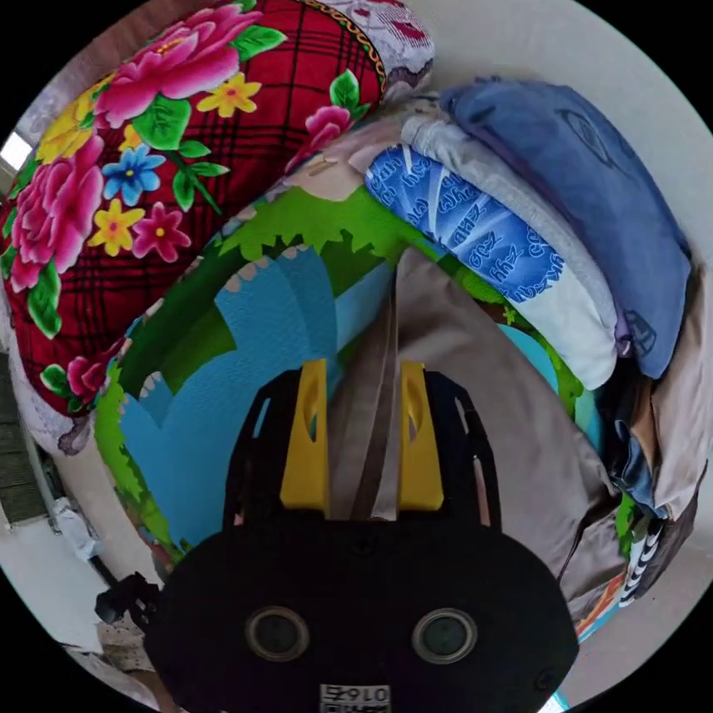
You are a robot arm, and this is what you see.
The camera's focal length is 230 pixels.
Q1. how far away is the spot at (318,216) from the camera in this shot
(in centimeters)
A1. 30.7

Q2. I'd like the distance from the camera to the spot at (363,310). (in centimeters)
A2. 28.4

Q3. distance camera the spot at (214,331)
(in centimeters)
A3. 27.8

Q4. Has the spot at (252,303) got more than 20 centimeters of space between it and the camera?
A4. yes

